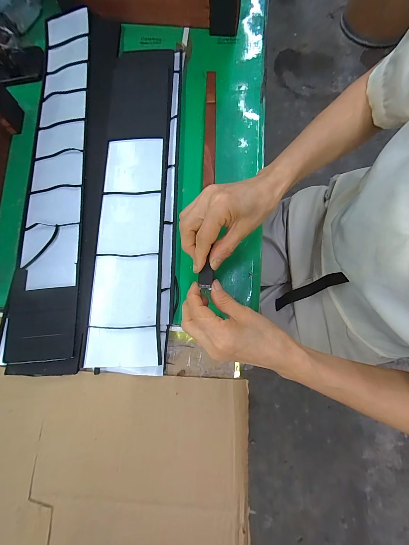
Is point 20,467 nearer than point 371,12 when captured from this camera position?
Yes

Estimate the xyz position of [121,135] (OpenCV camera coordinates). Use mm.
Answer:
(-136, -224, 389)

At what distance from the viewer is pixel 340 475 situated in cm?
84.7

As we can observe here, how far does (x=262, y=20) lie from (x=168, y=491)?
0.779 metres

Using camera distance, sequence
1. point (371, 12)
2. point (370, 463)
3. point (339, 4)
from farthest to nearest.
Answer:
point (339, 4)
point (371, 12)
point (370, 463)

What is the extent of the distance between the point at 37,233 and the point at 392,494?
1301 millimetres

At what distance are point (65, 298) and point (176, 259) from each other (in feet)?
0.530

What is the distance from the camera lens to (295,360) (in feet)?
0.759

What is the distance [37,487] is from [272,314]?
0.419 metres

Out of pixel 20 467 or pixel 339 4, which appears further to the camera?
pixel 339 4

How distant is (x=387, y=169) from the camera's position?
8.32 inches

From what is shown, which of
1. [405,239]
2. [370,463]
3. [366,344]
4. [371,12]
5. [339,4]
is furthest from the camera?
[339,4]

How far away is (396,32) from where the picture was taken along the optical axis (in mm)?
1243

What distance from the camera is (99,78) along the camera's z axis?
0.428m

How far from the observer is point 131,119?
0.400 m

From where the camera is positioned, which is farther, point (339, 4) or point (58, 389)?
point (339, 4)

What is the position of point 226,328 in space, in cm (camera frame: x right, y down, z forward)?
(2.0, 5.3, 22.4)

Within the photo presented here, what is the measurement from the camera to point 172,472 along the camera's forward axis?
28.5cm

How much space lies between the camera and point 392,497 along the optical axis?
83.1 cm

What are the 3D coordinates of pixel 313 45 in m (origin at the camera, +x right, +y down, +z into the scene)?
(0.617, -1.291, 1.367)

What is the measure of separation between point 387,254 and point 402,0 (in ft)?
5.779

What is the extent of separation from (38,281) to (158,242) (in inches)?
7.07

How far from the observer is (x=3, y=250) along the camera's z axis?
0.372 metres
